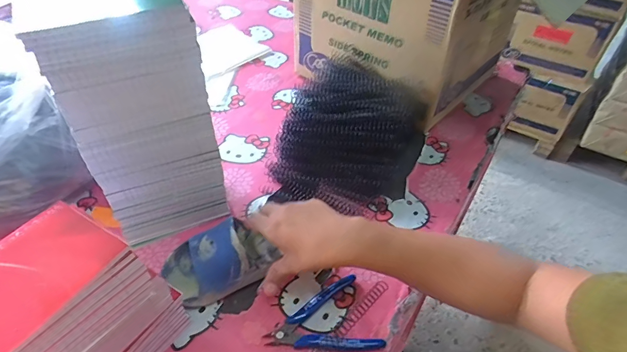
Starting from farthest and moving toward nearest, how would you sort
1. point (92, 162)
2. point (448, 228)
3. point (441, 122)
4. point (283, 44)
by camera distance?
point (283, 44) → point (441, 122) → point (448, 228) → point (92, 162)

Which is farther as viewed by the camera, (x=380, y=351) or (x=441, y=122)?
(x=441, y=122)

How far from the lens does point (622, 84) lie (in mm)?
1492

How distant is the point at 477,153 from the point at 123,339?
0.555 m

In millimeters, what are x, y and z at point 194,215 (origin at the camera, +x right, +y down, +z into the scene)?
(-154, 52, 508)

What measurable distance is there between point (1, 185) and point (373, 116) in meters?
0.466

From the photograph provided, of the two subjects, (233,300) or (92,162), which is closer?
(92,162)

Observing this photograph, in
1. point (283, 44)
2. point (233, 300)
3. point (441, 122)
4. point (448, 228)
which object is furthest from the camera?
point (283, 44)

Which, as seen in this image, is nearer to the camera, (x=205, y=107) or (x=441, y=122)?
(x=205, y=107)

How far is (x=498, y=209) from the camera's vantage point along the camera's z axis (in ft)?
5.476

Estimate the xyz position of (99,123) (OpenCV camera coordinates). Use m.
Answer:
(-0.202, -0.050, 0.373)

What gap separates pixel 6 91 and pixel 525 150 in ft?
6.700

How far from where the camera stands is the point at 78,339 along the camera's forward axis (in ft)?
0.965

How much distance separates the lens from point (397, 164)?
54.3 centimetres

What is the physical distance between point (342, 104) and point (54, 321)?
43.7 centimetres

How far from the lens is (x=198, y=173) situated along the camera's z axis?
470 millimetres

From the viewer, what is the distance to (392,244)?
0.365m

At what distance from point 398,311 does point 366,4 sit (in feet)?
1.481

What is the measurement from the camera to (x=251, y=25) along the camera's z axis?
3.202ft

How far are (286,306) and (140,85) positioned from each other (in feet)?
0.917

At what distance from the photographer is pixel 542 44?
1.601 metres

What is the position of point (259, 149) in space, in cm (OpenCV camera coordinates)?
(-8.8, -4.4, 64.2)

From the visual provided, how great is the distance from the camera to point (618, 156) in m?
1.697
